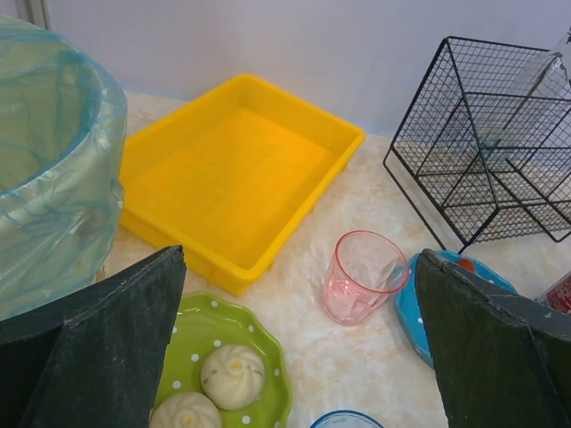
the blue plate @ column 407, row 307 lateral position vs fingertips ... 0.139m right
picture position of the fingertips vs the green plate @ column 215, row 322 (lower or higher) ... higher
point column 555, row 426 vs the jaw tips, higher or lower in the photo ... lower
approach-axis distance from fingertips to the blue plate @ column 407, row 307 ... 0.142m
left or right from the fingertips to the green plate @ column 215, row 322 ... left
